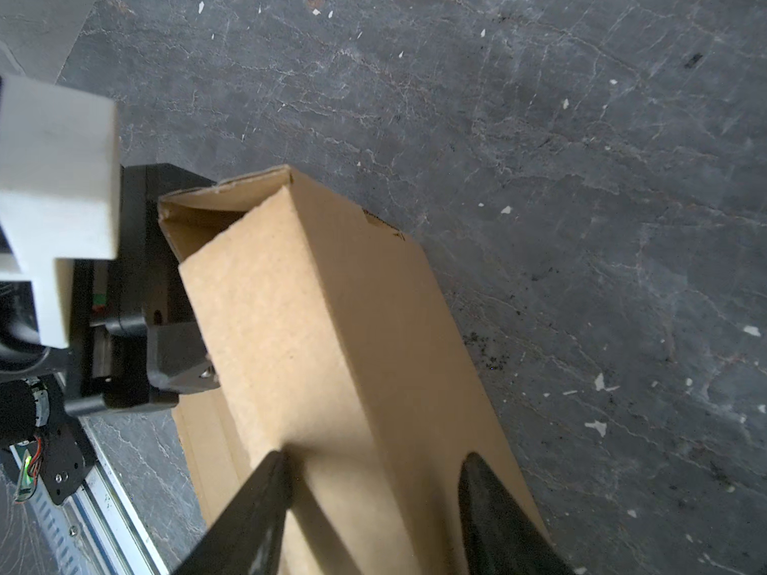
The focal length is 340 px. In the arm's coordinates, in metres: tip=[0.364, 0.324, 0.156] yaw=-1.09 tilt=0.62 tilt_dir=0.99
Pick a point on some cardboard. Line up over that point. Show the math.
Cardboard: at (347, 377)
Where the gripper would land: (372, 467)
Gap right in the picture ≈ -0.002 m
Gap up in the picture ≈ 0.026 m
Picture right, in the arm's axes = (cos(yaw), sin(yaw)) = (cos(-1.09), sin(-1.09)) = (0.462, -0.887)
Picture up, in the arm's axes = (-sin(yaw), cos(yaw)) = (0.887, 0.462)
Move = gap right · picture right + gap up · picture up = -0.002 · (0.462, -0.887) + 0.026 · (0.887, 0.462) = (0.022, 0.014) m
Goal = tip + move = (0.364, 0.324) + (0.022, 0.014) = (0.386, 0.338) m
Distance to move = √(0.022² + 0.014²) = 0.026 m
Already lined up (within 0.02 m)? 0.026 ≥ 0.02, so no
